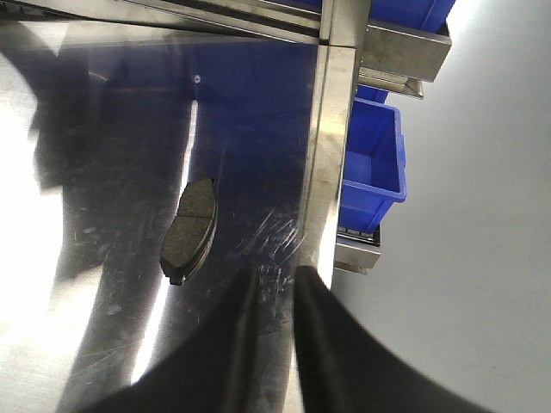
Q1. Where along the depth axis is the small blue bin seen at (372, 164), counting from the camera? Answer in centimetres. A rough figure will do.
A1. about 126 cm

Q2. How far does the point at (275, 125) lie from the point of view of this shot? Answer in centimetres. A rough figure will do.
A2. about 49 cm

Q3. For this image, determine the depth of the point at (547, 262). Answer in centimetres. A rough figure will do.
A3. about 129 cm

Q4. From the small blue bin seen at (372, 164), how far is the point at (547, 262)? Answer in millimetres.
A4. about 608 mm

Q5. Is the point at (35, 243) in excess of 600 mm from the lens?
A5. no

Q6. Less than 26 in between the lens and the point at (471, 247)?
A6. no

